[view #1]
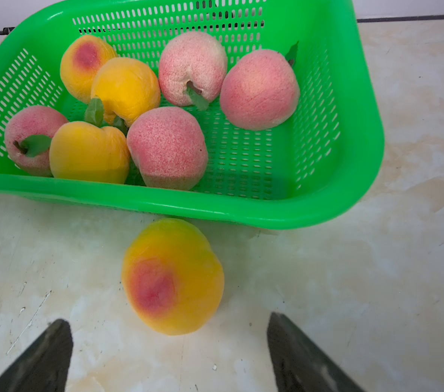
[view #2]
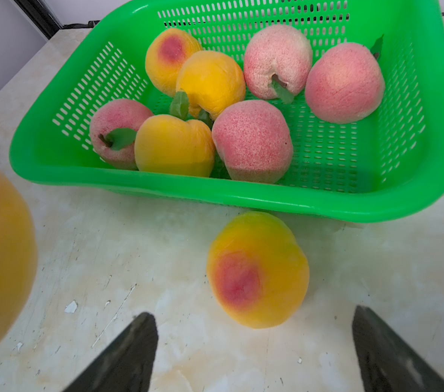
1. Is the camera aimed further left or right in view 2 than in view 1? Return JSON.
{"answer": "left"}
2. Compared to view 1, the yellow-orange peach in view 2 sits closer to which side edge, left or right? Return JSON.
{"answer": "right"}
